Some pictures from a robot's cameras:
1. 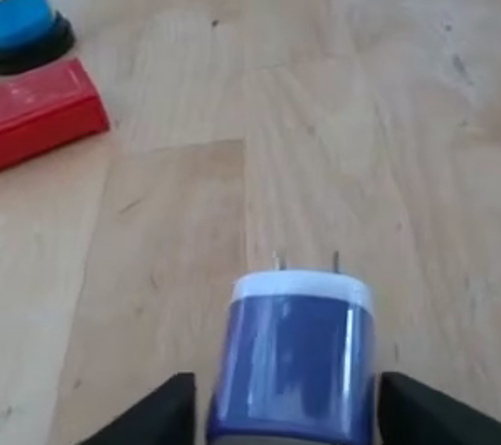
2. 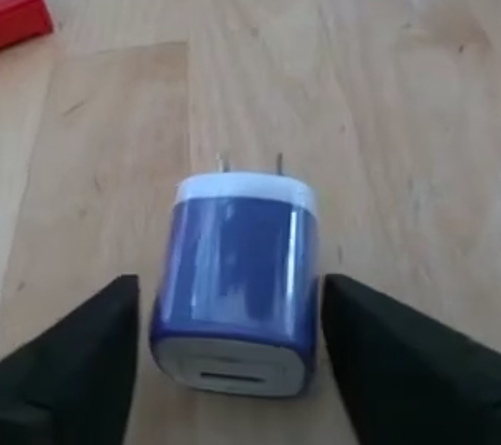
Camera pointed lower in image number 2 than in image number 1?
yes
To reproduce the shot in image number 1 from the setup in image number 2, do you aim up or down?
up
